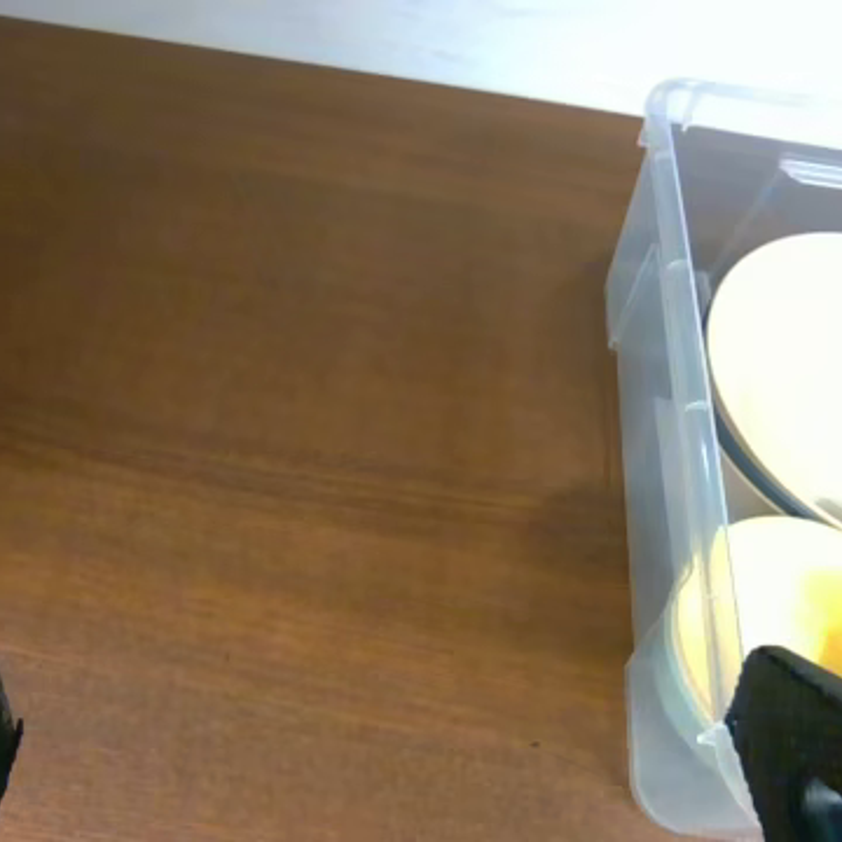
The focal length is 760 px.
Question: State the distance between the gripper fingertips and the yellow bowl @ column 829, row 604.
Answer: I'd put it at 0.325 m.

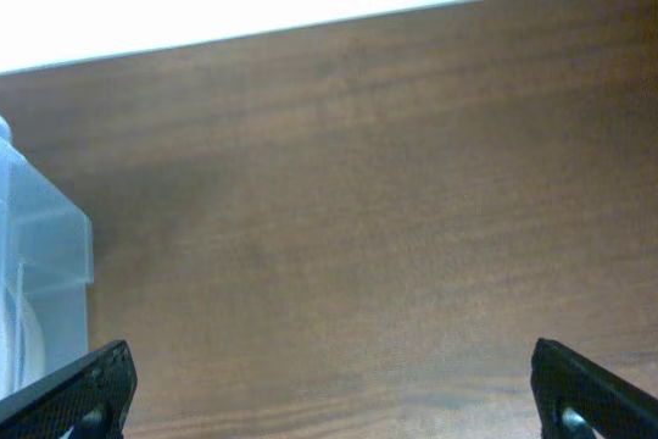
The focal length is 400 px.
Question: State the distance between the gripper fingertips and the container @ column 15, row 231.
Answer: I'd put it at 0.255 m.

